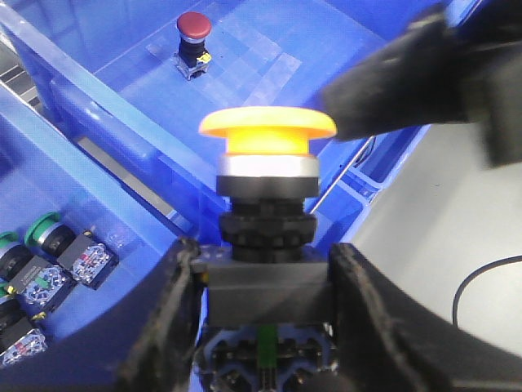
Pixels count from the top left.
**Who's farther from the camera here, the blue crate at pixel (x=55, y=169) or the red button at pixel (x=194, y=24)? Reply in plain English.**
The red button is further.

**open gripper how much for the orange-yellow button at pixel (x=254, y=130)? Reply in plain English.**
roughly 1.3 centimetres

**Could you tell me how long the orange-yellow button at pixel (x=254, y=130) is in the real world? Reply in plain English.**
It's about 3.9 centimetres long.

